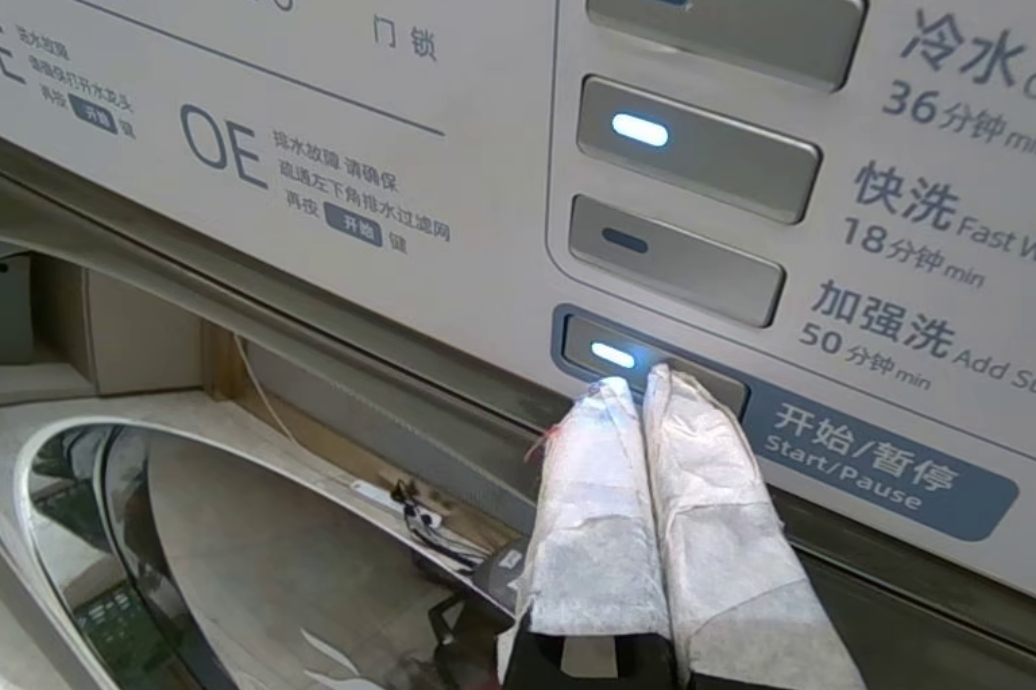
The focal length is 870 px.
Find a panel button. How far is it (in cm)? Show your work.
Location: (750, 167)
Endpoints: (580, 110), (810, 187)
Size in the image = √((810 − 580)² + (187 − 110)²) = 243 px
Real size ≈ 2.8 cm
Distance = focal length × real size ÷ size in the image = 870 × 2.8 ÷ 243 = 10.0 cm
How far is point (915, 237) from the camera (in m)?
0.09
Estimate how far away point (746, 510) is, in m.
0.10
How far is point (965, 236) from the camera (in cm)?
9.2
